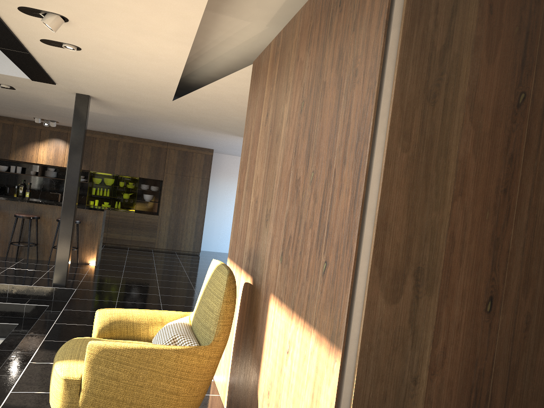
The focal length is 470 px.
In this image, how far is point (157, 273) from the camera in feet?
27.9

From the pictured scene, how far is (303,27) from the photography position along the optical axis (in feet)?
8.79

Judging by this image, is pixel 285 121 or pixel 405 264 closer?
pixel 405 264

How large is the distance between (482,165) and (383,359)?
84 cm

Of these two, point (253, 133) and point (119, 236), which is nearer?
point (253, 133)

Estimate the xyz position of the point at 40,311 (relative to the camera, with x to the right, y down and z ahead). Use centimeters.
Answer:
(-302, 131, 615)

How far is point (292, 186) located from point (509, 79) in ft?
3.71

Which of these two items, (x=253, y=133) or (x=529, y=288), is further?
(x=253, y=133)

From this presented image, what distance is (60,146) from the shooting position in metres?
11.0

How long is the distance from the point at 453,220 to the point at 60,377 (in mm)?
2128

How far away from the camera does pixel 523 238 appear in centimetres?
190

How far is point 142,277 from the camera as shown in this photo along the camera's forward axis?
7971mm

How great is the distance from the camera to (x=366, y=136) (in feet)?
5.70

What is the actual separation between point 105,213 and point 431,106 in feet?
26.5

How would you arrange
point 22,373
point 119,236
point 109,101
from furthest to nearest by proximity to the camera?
point 119,236, point 109,101, point 22,373

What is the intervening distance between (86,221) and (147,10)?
614cm

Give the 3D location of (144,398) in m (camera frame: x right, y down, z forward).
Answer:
(-0.69, 1.02, 2.56)

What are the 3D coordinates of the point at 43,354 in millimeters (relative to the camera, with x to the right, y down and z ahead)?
(-1946, 1226, 4008)

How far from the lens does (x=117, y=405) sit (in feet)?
8.29

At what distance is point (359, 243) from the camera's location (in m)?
1.76

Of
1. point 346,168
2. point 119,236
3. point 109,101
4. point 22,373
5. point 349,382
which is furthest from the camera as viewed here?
point 119,236

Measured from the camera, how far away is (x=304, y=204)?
90.8 inches

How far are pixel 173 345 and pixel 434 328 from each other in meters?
1.61
